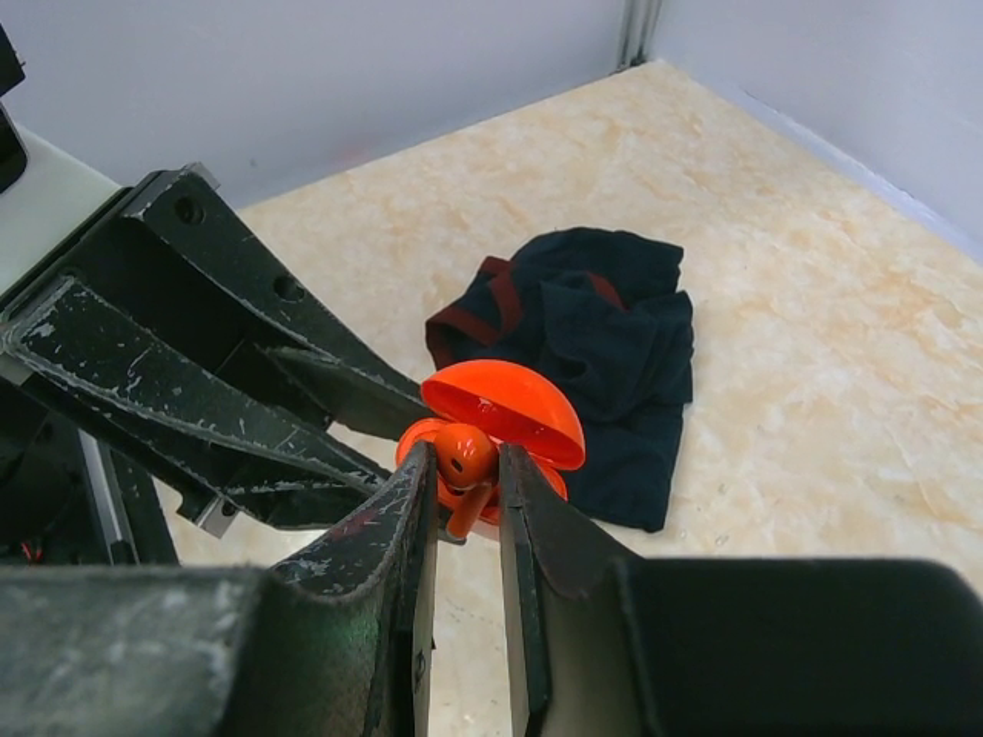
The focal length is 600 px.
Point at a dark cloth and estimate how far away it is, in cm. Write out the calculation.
Location: (585, 307)
Edges: (425, 334), (691, 393)
Size in pixels = sqrt((691 - 425)^2 + (393 - 334)^2) = 272 px
Actual size ≈ 21.0 cm
Distance from the camera = focal length * actual size / size in pixels = 600 * 21.0 / 272 = 46.3 cm
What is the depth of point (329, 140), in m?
0.68
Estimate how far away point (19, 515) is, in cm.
37.0
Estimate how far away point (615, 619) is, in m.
0.04
